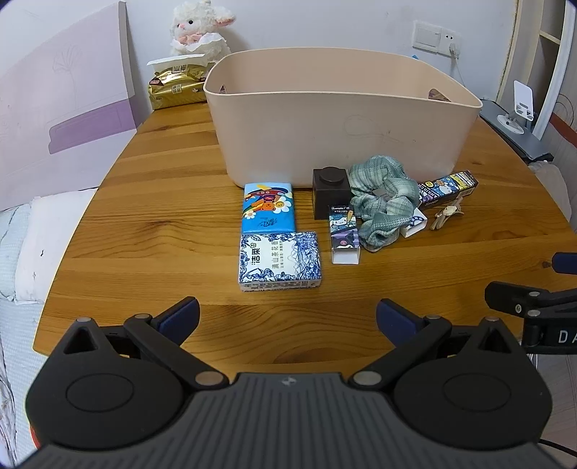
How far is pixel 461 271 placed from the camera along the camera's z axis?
0.219m

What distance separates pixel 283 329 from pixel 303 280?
1.59 inches

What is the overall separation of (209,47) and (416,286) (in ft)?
1.928

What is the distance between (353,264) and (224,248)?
0.384 ft

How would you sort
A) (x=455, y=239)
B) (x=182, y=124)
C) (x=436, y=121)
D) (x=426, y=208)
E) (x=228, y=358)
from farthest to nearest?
(x=182, y=124) > (x=426, y=208) > (x=455, y=239) > (x=436, y=121) > (x=228, y=358)

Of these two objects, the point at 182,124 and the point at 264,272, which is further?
the point at 182,124

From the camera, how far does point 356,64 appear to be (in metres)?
0.335

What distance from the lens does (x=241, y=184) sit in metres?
0.278

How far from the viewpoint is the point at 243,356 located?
0.180 m

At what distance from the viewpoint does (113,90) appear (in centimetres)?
52.0

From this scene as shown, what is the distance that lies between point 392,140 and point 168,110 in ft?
1.469

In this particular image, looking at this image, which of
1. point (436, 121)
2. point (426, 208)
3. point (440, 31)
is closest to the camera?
point (436, 121)

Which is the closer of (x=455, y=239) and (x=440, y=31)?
(x=455, y=239)

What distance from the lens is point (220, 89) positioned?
282 mm

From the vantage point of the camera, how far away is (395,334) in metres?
0.114

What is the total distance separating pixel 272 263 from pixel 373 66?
336mm

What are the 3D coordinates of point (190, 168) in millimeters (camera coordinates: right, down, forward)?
(-128, -87, 325)

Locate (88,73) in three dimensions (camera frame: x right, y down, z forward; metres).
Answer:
(-0.541, -0.439, 0.472)

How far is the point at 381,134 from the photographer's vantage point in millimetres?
222

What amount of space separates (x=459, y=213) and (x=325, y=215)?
152 millimetres

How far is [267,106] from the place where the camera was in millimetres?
198

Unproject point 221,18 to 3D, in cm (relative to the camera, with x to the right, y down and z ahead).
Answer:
(-15.2, -48.5, 44.4)

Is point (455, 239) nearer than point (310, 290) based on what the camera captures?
No
